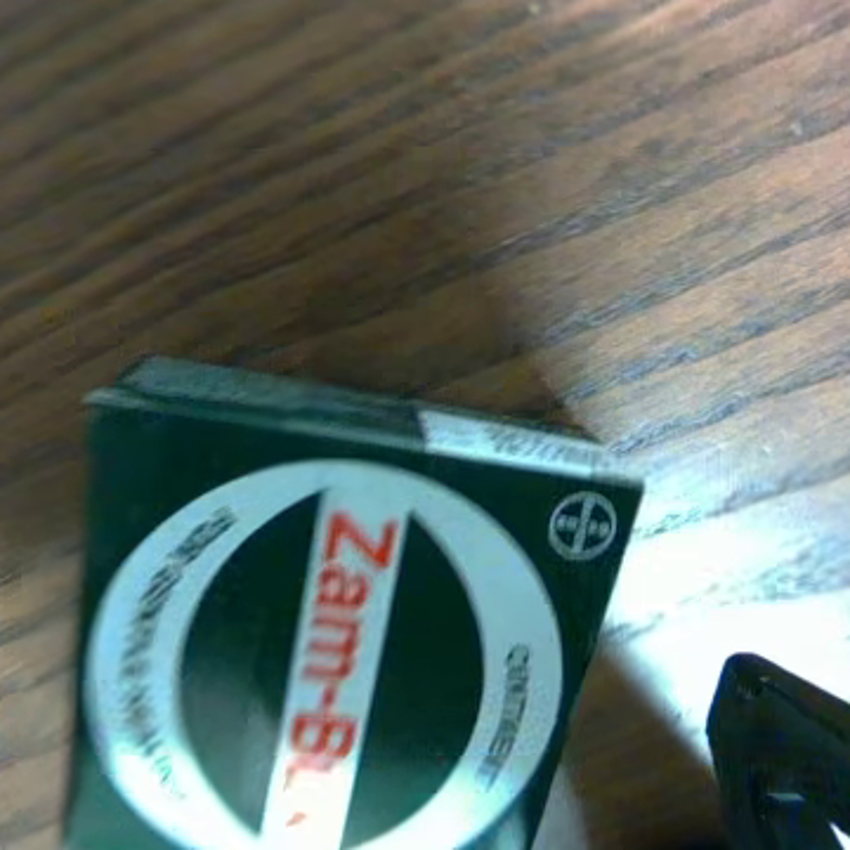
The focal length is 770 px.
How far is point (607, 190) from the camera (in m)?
0.102
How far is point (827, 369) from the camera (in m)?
0.108
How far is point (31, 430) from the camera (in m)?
0.111
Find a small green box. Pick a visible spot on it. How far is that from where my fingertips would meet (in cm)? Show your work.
Where the fingertips would meet: at (321, 698), depth ≈ 9.5 cm
Small green box: at (357, 544), depth ≈ 8.5 cm
Forward = object depth - fingertip depth = 8.5 - 9.5 = -1.0 cm
Right of the fingertips ≈ 0.4 cm
Down from the fingertips ≈ -2.1 cm
Total distance = √(forward² + right² + down²) = √((-1.0)² + 0.4² + (-2.1)²) = 2.4 cm
